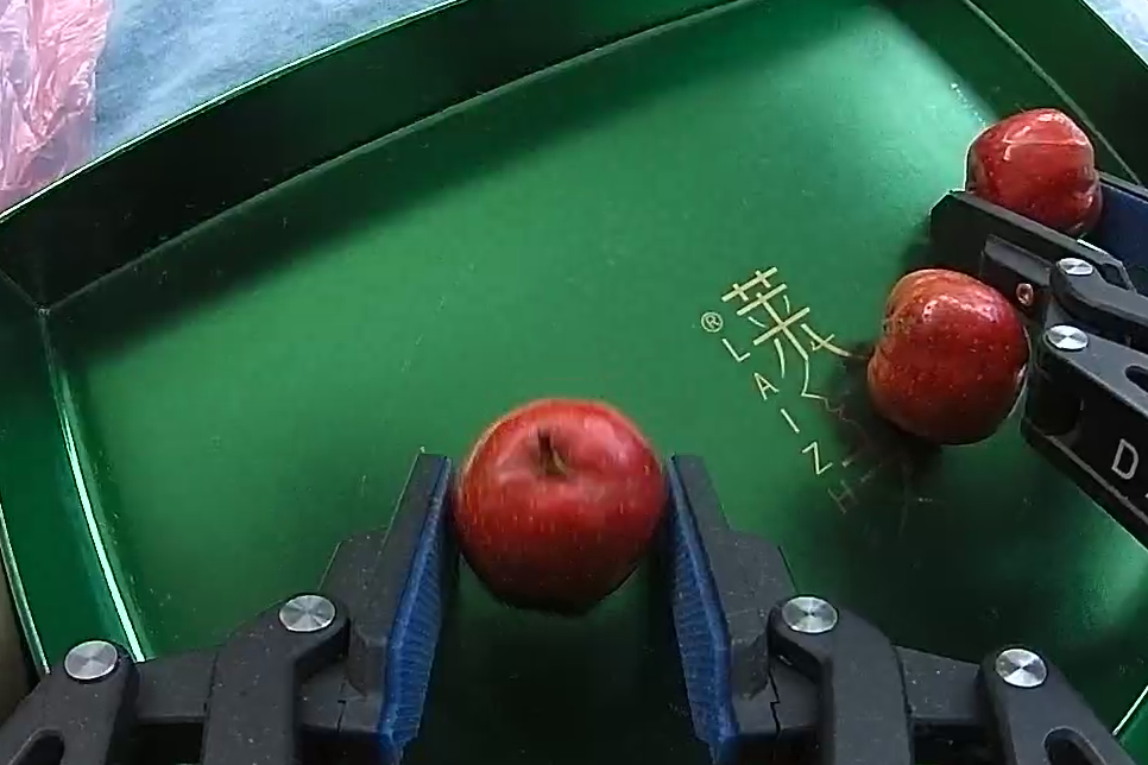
[request] What does the red apple @ (563, 486) measure across?
[reply] 0.030 m.
